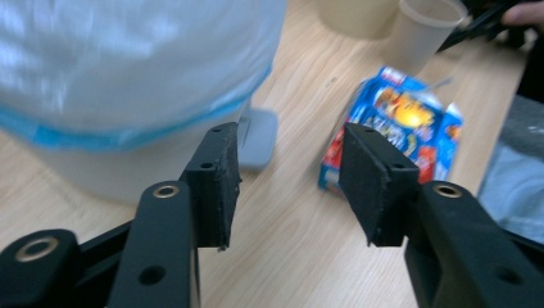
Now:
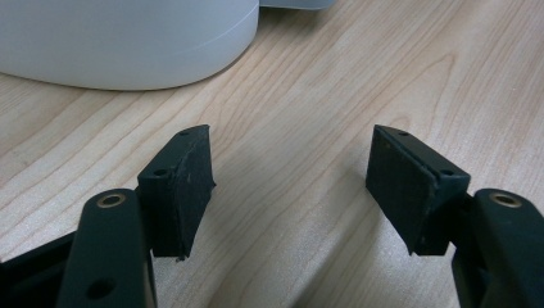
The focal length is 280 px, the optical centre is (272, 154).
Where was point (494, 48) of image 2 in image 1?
hidden
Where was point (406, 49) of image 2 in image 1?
[303, 182]
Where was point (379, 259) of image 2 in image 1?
[275, 291]
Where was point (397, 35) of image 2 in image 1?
[300, 173]
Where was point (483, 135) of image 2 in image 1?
[332, 230]
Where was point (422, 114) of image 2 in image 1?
[305, 220]
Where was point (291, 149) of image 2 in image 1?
[241, 238]
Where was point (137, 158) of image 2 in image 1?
hidden
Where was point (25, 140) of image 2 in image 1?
hidden
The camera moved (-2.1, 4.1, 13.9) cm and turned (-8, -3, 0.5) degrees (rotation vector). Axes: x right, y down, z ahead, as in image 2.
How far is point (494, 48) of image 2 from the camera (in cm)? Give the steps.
In image 1: hidden, so can't triangulate
Depth by eye ≈ 13.9 cm
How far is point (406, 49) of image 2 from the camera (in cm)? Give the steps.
In image 1: (303, 182)
Lens distortion: small
With the camera's turn undone = (303, 182) rotated by (8, 3, -0.5) degrees = (318, 143)
Parallax in y = 143 − 49 = 94 px
Pixels from centre = 143 − 154 = -11 px
Depth = (focal length × move down − pixels from centre × move ahead) / parallax = (280 × 4.1 − (-11) × 13.9) / 94 = (1148 − (-152.9)) / 94 = 1300.9 / 94 = 13.8 cm
